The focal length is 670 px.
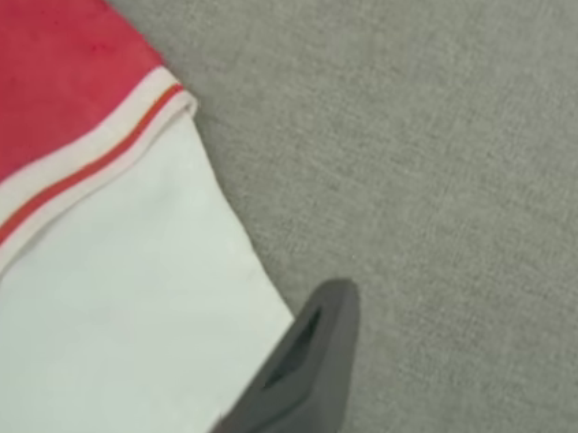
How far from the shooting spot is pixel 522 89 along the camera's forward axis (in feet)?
0.802

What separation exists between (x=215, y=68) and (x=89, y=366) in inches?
3.94

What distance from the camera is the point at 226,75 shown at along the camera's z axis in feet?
0.771

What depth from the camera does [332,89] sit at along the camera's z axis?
237mm

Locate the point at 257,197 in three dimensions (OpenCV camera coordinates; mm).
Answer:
(-9, -6, 227)

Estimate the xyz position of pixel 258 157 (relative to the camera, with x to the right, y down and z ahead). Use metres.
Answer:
(-0.009, -0.019, 0.230)

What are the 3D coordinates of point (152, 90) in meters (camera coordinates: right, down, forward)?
(-0.040, -0.038, 0.226)

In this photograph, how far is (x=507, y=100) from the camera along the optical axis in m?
0.243

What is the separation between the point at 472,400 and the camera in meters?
0.218

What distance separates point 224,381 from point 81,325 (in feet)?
0.143

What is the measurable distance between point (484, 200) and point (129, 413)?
0.133 m

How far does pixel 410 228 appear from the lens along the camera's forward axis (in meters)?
0.229

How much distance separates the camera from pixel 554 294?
22.7 centimetres

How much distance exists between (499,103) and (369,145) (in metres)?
0.053

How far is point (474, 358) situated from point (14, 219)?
14.7 cm

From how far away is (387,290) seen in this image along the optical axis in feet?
0.735

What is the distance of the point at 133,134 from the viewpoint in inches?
8.82

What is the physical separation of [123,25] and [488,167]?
12.6 centimetres
